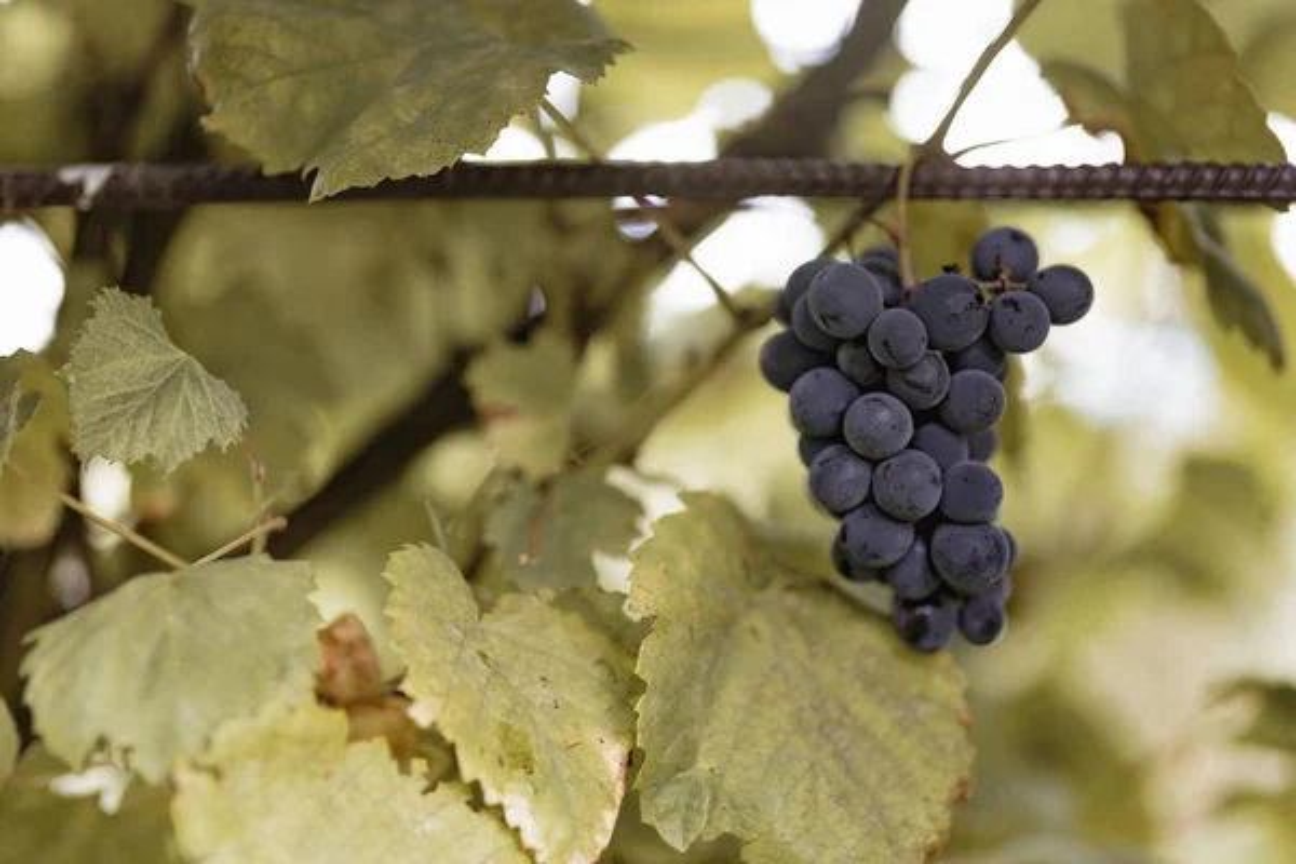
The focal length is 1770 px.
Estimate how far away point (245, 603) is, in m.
0.349
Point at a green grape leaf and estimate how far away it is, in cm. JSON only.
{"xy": [171, 659], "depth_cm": 34.0}
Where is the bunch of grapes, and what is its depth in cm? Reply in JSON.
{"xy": [916, 417], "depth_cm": 41.9}
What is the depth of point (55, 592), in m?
0.496
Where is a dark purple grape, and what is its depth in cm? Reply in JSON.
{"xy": [951, 312], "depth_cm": 39.9}
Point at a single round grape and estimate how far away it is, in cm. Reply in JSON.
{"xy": [843, 299], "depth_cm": 39.6}
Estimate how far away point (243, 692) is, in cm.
33.6
